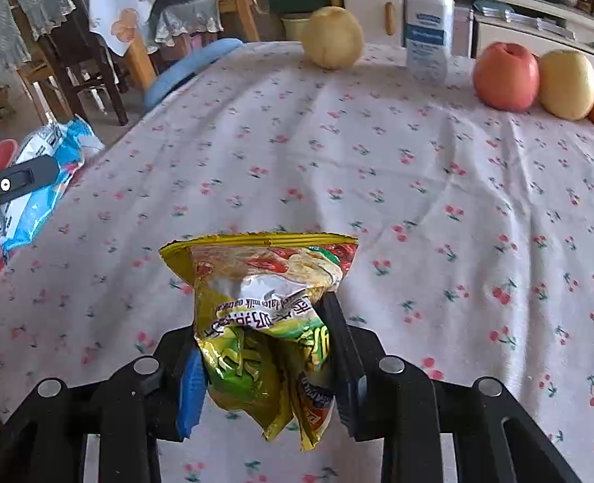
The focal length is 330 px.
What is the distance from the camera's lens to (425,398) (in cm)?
6.6

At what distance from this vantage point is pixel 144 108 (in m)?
0.395

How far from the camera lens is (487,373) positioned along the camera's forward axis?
0.140 m

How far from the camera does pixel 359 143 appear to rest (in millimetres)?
267

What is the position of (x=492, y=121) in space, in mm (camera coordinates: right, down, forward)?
(191, -111, 268)

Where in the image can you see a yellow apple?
[567, 83]

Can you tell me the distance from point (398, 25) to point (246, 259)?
1362mm

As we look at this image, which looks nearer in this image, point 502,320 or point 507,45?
point 502,320

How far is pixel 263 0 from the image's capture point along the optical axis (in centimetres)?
125.3

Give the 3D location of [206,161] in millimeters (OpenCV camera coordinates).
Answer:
(-79, -70, 278)

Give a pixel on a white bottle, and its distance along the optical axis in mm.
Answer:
(428, 22), 268 mm

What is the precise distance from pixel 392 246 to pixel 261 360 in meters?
0.129

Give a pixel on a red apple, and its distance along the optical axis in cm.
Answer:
(506, 74), 24.5 cm

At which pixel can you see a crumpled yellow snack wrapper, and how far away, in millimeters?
[266,294], 95 millimeters

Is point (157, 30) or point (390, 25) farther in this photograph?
point (157, 30)

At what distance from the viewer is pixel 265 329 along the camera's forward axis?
0.086 metres

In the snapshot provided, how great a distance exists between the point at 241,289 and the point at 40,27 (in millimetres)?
1574

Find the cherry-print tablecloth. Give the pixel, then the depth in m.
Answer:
[434,211], 0.211 m

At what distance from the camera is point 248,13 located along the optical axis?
45.38 inches

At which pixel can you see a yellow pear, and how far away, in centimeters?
(332, 36), 32.8 centimeters

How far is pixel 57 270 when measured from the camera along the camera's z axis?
219 mm

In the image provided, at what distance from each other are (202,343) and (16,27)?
1.786 m

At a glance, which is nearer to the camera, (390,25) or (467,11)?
(467,11)
